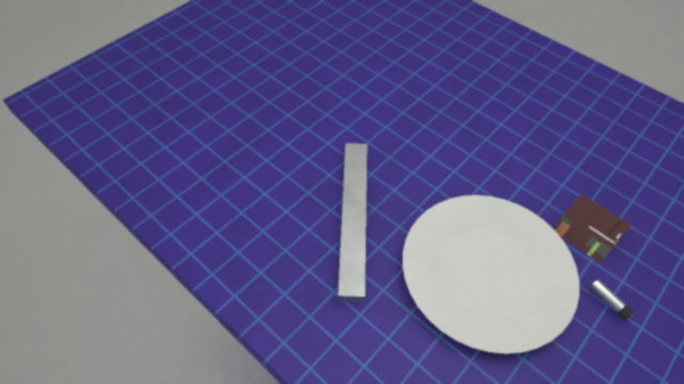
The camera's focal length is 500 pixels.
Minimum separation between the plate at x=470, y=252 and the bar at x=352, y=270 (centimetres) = 4.4
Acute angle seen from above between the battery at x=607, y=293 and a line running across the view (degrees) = 55
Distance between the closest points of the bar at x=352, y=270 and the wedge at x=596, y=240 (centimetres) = 23.7
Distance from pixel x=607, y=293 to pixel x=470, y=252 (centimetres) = 15.7
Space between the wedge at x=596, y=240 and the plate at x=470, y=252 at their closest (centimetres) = 1.8
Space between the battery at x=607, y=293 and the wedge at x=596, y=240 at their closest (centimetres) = 3.0
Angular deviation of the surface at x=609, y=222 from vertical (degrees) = 62
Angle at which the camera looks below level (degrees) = 54
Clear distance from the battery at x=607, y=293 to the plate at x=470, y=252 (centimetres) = 1.7
